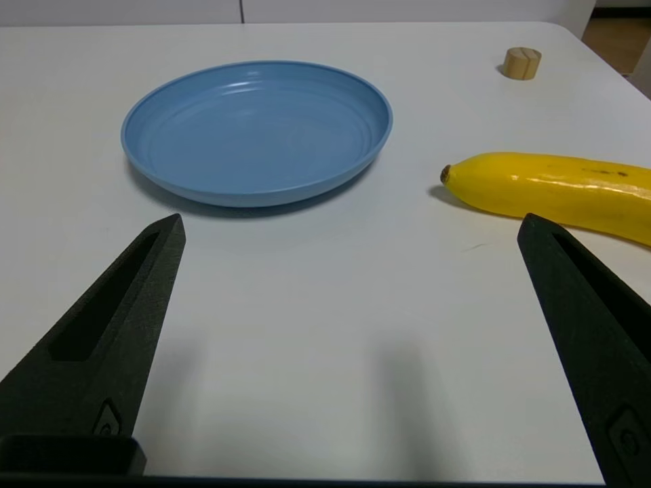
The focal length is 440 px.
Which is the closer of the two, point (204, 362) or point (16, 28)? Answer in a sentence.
Point (204, 362) is nearer the lens.

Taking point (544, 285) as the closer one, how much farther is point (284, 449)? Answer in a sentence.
Point (284, 449) sits 7.2 centimeters further back.

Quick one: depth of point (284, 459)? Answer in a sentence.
Point (284, 459) sits about 17.6 centimeters away.

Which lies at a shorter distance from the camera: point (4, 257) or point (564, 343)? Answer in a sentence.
The nearer one is point (564, 343).

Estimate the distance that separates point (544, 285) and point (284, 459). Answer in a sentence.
The distance is about 12.5 centimeters.

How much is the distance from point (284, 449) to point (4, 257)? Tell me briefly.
Around 21.0 centimeters.

